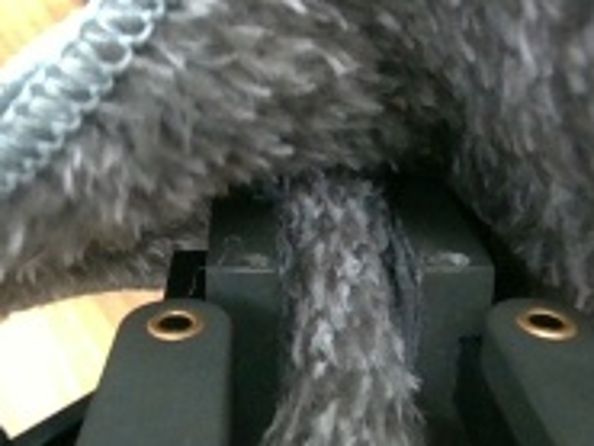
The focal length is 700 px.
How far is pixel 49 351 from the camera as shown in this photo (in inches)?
7.03

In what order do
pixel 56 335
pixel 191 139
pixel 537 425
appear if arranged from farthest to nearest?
pixel 56 335, pixel 191 139, pixel 537 425

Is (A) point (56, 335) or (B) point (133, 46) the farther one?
(A) point (56, 335)

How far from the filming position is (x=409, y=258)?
0.083 metres

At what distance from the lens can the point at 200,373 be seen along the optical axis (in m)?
0.065

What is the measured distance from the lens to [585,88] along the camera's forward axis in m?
0.069

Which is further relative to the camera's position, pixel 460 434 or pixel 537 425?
pixel 460 434

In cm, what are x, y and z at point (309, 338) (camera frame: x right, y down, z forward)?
(0.1, 1.3, 8.2)

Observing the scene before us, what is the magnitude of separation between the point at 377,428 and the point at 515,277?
0.089ft

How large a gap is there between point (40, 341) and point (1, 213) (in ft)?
0.356

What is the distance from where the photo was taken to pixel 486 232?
3.60 inches

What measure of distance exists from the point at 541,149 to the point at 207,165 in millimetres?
38

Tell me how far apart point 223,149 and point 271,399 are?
0.030 metres

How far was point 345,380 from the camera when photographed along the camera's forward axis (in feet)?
0.259

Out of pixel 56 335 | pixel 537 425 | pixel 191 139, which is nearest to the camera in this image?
pixel 537 425

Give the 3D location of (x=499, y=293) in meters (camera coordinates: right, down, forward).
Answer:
(0.025, 0.009, 0.089)

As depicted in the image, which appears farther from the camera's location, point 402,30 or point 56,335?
point 56,335

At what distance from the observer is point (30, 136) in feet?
0.252

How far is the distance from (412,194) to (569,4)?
0.033 meters

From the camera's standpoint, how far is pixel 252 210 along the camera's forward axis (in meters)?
0.089

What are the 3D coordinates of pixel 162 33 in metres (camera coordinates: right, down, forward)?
(-0.014, -0.020, 0.072)

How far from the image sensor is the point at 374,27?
0.249 ft
